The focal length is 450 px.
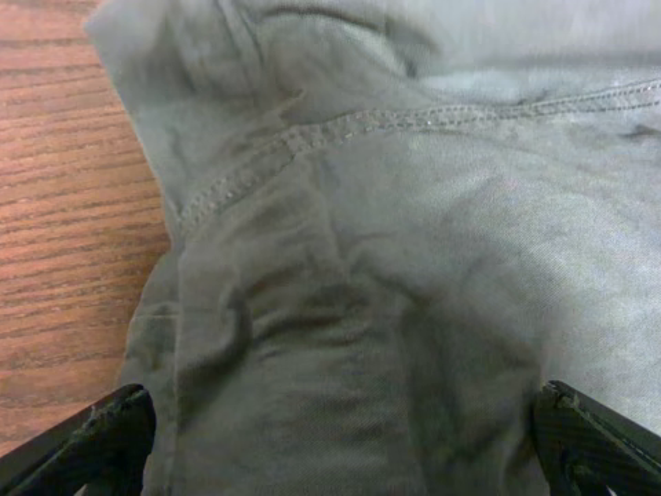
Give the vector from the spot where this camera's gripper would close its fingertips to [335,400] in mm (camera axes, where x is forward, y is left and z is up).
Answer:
(10, 1, -2)

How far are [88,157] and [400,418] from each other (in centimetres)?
14.8

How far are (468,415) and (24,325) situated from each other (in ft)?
0.473

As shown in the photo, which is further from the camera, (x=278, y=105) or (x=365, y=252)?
(x=278, y=105)

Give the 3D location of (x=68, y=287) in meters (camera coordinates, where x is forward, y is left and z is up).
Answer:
(0.157, 0.091, -0.014)

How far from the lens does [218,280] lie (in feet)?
0.401

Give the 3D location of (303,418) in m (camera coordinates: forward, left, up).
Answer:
(0.103, 0.006, -0.039)

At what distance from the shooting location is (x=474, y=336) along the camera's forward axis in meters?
0.109

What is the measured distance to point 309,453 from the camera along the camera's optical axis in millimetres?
100

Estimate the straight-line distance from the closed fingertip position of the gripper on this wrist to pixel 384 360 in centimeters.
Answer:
1.9

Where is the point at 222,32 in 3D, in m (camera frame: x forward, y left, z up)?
(0.147, 0.035, 0.071)

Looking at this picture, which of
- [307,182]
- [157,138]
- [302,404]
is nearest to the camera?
[302,404]

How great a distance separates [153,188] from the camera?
0.169 m

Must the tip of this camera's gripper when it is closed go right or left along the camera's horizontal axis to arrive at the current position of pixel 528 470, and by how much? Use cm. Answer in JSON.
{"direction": "right", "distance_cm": 4.1}

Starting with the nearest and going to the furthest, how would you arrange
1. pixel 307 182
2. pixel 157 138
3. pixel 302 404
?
1. pixel 302 404
2. pixel 307 182
3. pixel 157 138

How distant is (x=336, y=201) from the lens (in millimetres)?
125

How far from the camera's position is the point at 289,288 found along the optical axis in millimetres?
117

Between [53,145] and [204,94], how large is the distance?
2.68 inches

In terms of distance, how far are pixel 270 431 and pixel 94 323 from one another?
0.085 metres

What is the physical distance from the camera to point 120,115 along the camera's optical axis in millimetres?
179

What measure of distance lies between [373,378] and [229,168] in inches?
3.05

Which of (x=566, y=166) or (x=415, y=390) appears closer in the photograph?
(x=415, y=390)

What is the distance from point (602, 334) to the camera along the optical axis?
0.108 meters

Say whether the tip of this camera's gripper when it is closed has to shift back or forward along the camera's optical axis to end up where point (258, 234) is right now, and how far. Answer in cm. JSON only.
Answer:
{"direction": "forward", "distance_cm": 3.0}

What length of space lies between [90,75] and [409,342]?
167 mm

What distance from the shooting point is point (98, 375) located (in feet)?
0.485
